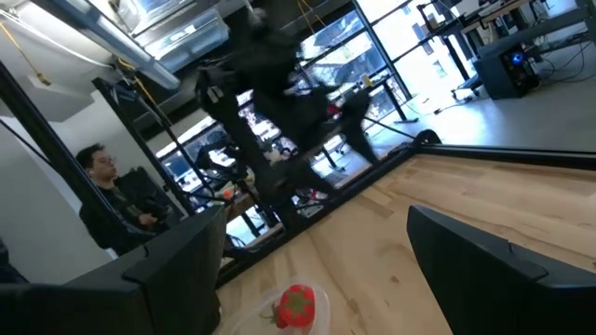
Which would the camera see as farther away: point [303, 281] or point [513, 109]? -> Point [513, 109]
Which would the camera see as farther away: point [420, 100] or point [535, 102]? -> Point [420, 100]
Which would the camera see as farther away: point [471, 98] or point [50, 211]? -> Point [471, 98]
